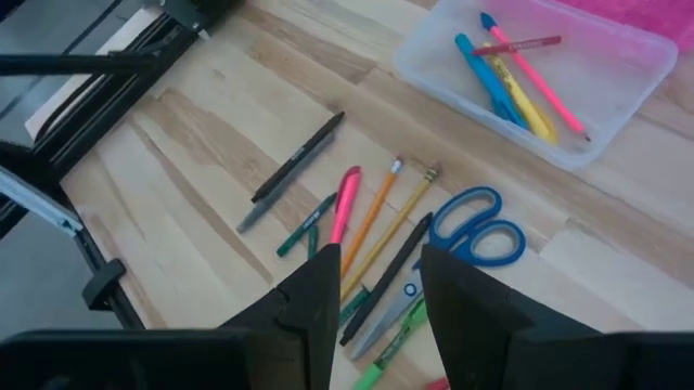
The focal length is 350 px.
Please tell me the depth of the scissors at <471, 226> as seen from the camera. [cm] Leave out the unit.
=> 31.4
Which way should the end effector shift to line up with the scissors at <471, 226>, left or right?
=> right
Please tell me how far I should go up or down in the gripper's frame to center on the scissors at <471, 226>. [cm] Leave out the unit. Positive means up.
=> -7.9
